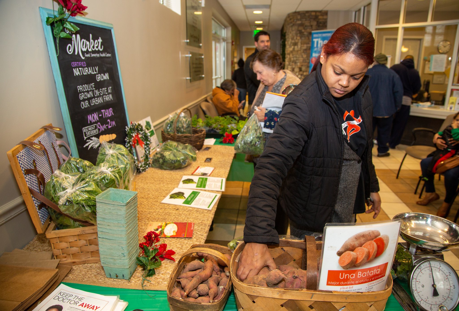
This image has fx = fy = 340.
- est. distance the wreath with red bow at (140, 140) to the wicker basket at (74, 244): 3 feet
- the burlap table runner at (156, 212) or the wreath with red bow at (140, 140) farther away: the wreath with red bow
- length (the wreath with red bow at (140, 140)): 1 foot
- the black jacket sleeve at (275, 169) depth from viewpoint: 3 feet
